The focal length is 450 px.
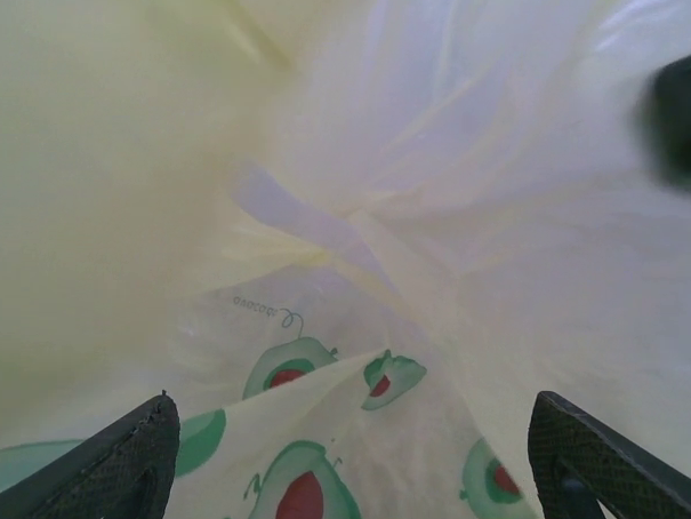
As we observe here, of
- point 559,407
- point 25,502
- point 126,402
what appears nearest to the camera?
point 25,502

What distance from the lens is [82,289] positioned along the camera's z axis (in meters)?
0.237

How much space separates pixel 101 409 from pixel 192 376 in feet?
0.136

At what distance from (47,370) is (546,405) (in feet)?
0.690

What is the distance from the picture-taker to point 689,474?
0.853 feet

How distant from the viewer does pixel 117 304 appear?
23.7cm

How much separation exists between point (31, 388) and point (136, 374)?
0.042 m

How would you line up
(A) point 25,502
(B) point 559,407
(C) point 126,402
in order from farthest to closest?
(C) point 126,402 → (B) point 559,407 → (A) point 25,502

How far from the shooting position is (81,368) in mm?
207

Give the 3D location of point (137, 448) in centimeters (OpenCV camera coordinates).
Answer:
(-3.6, 3.3, 7.8)

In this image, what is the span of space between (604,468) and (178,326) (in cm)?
21.3

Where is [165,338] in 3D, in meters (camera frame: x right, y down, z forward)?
(-0.093, 0.041, 0.230)

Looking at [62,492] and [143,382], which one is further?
[143,382]

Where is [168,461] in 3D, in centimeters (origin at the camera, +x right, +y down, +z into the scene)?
(-3.6, 4.1, 9.1)

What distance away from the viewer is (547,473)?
0.086m

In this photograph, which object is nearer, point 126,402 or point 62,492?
point 62,492

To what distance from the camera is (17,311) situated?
0.218 m

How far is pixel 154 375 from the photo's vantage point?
0.704 ft

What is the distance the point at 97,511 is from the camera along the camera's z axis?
6.7 centimetres

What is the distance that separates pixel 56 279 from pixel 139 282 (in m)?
0.041

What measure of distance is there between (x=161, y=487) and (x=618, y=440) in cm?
8.3

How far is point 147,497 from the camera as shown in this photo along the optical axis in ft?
0.272
